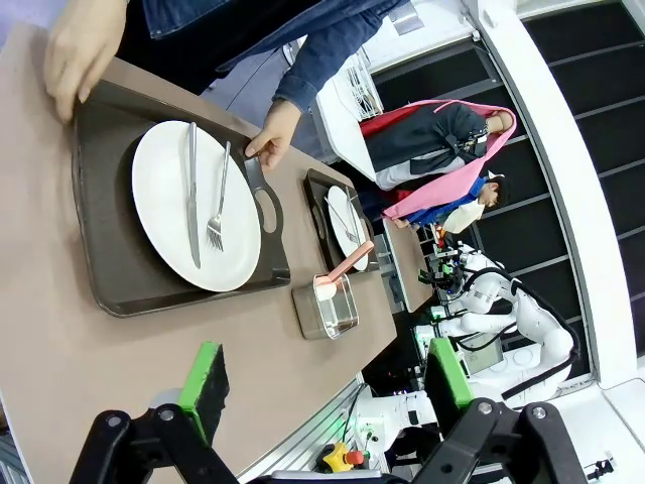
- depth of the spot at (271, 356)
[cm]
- 56.6 cm
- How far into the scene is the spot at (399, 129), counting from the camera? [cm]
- 203.9 cm
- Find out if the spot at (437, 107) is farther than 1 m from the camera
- yes
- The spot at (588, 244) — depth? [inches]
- 151.2 in
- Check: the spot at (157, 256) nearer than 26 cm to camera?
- no
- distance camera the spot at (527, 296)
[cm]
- 109.0 cm
